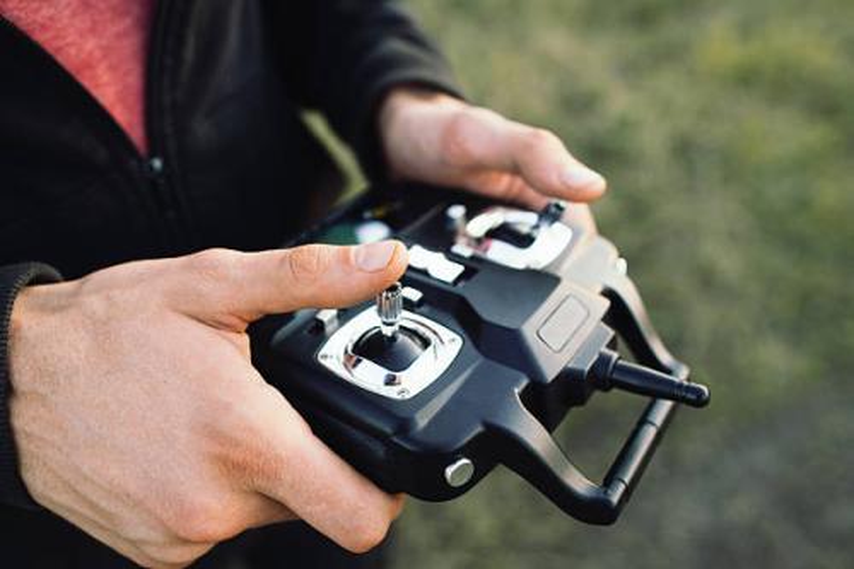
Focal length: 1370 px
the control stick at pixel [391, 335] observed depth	453 mm.
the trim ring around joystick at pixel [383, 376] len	46 mm.
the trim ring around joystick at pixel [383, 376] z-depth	440 mm.
